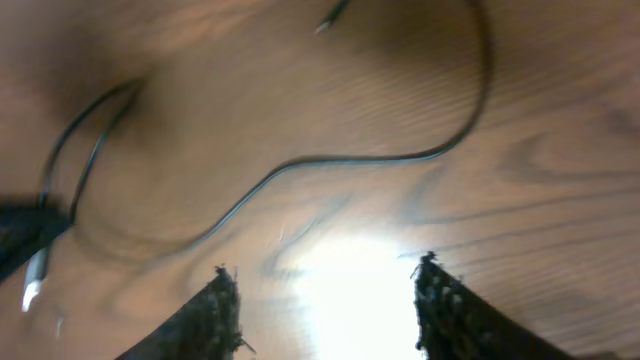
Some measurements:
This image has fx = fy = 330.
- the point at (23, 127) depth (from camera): 33.9 cm.
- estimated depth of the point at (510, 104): 25.6 cm.
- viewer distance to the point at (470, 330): 6.1 cm.
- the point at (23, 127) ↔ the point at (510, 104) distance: 47.1 cm.
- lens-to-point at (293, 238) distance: 29.8 cm.
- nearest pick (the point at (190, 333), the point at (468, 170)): The point at (190, 333).
